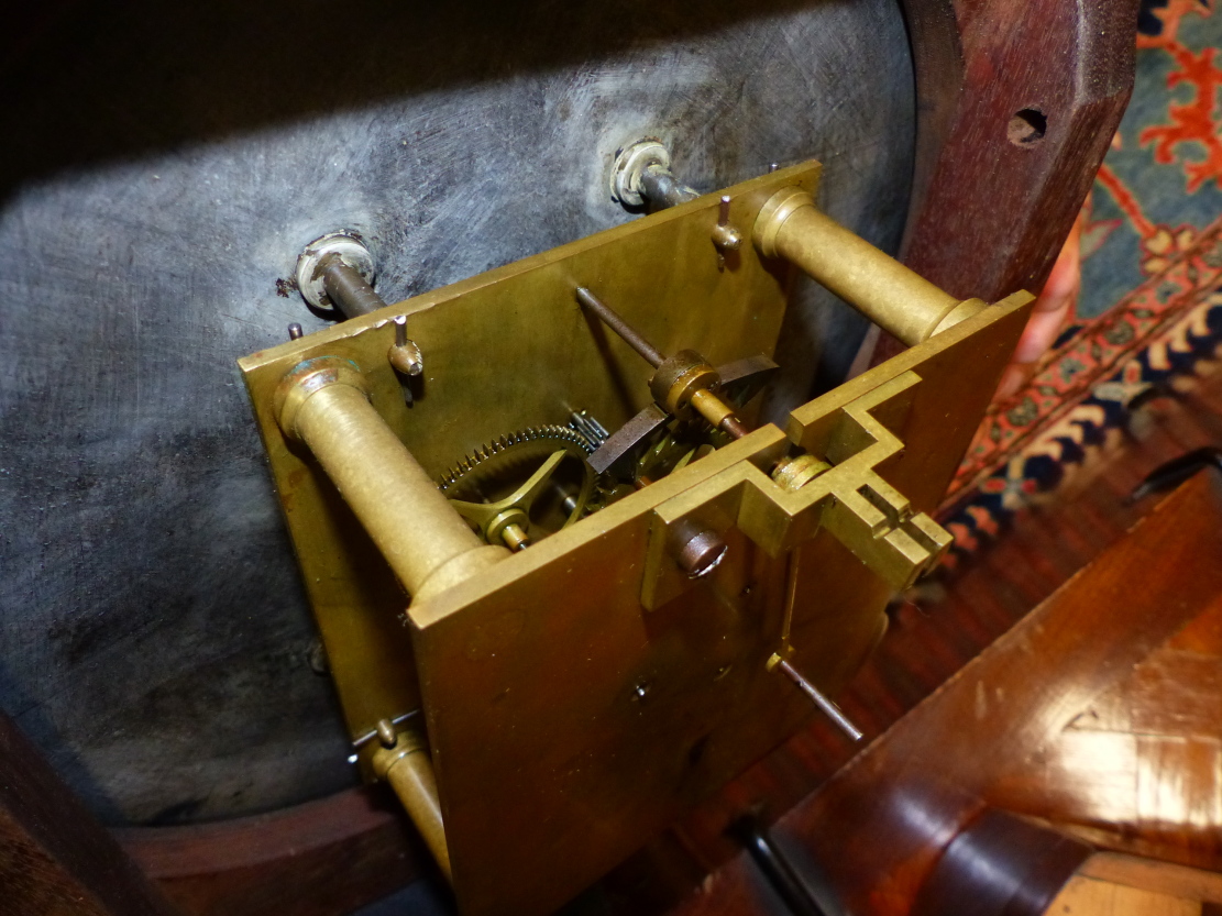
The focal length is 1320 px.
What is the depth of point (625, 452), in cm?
27.2
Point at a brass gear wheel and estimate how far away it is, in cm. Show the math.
Pixel: (524, 484)
Opposite edges: (453, 506), (590, 464)
Size in the image = √((590 − 453)² + (506 − 464)²) = 143 px
True size ≈ 3.1 cm
Depth = focal length × true size ÷ size in the image = 1320 × 3.1 ÷ 143 = 28.6 cm
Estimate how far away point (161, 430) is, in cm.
26.8
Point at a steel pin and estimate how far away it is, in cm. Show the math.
Pixel: (816, 697)
Opposite edges: (772, 655), (860, 738)
Size in the image = √((860 − 772)² + (738 − 655)²) = 121 px
True size ≈ 2.6 cm
Depth = focal length × true size ÷ size in the image = 1320 × 2.6 ÷ 121 = 28.4 cm
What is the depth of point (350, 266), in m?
0.272
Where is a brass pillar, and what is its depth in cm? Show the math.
Pixel: (378, 476)
Opposite edges: (294, 368), (460, 580)
Size in the image = √((460 − 294)² + (580 − 368)²) = 269 px
True size ≈ 4.8 cm
Depth = focal length × true size ÷ size in the image = 1320 × 4.8 ÷ 269 = 23.6 cm
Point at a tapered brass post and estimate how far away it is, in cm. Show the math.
Pixel: (856, 268)
Opposite edges: (760, 210), (950, 324)
Size in the image = √((950 − 760)² + (324 − 210)²) = 222 px
True size ≈ 5.0 cm
Depth = focal length × true size ÷ size in the image = 1320 × 5.0 ÷ 222 = 29.7 cm
